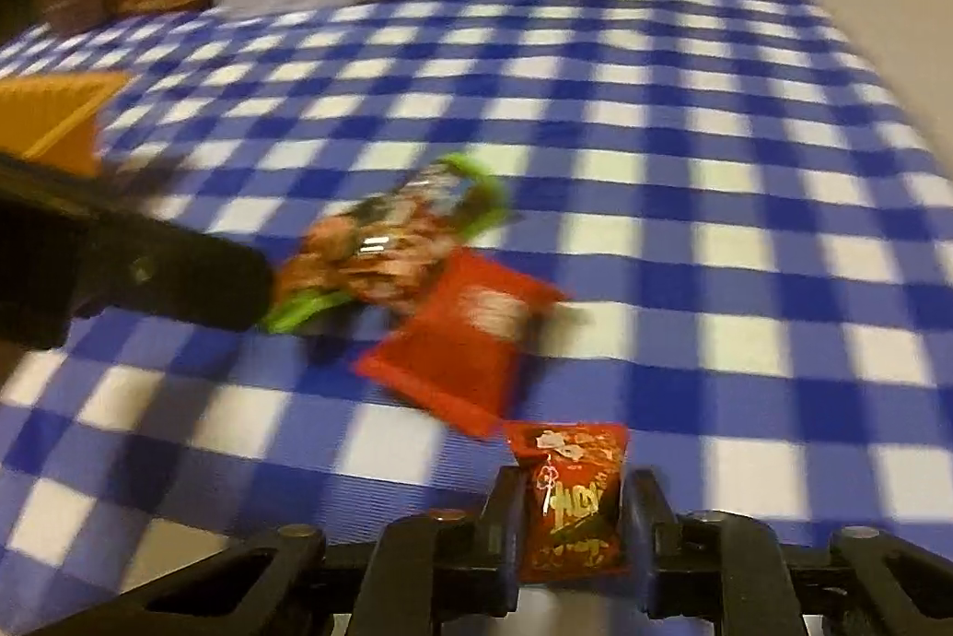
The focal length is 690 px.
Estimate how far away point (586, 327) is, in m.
0.24
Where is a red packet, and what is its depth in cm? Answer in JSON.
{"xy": [456, 354], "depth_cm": 20.8}
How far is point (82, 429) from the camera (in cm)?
19.8
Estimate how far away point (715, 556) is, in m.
0.09
